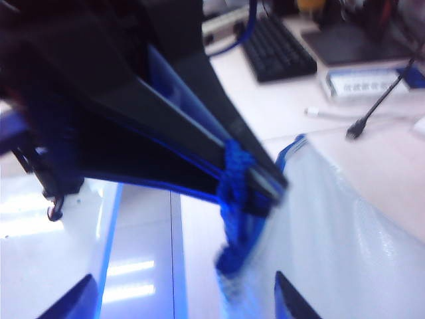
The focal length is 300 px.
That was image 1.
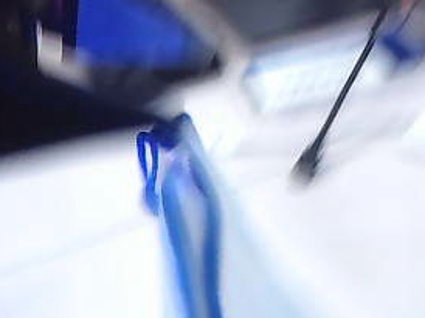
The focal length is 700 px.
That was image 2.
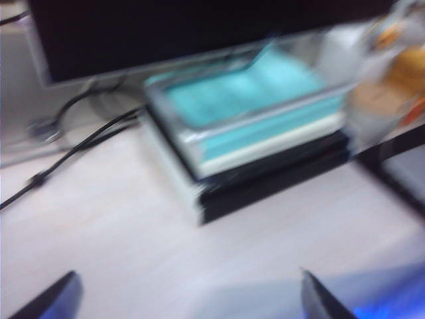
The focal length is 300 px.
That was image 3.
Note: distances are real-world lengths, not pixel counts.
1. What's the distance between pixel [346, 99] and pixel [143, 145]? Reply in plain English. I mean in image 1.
The 3D distance between pixel [346, 99] and pixel [143, 145] comes to 0.567 metres.
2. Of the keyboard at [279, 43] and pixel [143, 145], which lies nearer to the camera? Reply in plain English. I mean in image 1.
Weighing the keyboard at [279, 43] against pixel [143, 145] for camera distance, the nearer is pixel [143, 145].
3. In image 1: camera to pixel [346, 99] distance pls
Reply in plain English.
The distance between the lens and pixel [346, 99] is 0.592 metres.
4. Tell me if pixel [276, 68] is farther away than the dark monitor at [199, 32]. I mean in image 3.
yes
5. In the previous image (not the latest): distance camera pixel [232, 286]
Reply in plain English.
The depth of pixel [232, 286] is 0.530 metres.
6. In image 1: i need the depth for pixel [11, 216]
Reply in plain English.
Pixel [11, 216] sits 0.457 metres from the camera.
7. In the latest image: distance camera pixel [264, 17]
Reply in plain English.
The range from the camera to pixel [264, 17] is 0.369 metres.
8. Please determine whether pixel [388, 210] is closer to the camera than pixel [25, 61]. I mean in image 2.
no
